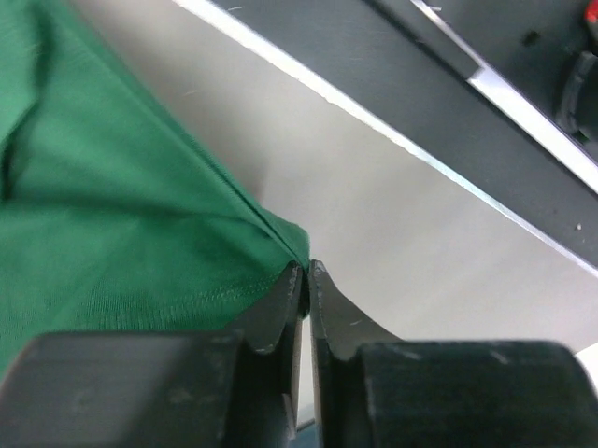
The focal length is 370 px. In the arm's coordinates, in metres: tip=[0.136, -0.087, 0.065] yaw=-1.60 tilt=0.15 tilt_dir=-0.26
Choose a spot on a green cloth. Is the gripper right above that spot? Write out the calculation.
Green cloth: at (129, 232)
Where the gripper would land: (305, 250)
Offset right in the image ≈ -0.083 m
Offset up in the image ≈ -0.002 m
Image right, in the arm's axes = (cos(yaw), sin(yaw)) = (cos(-1.60), sin(-1.60)) = (-0.029, -1.000)
Image up, in the arm's axes = (-sin(yaw), cos(yaw)) = (1.000, -0.029)
Move = offset right · image right + offset up · image up = -0.083 · (-0.029, -1.000) + (-0.002) · (1.000, -0.029) = (0.000, 0.083) m
New position = tip + move = (0.136, -0.087) + (0.000, 0.083) = (0.136, -0.004) m
Length of the move = √(0.000² + 0.083²) = 0.083 m
Lined up (within 0.02 m)? 0.083 ≥ 0.02, so no
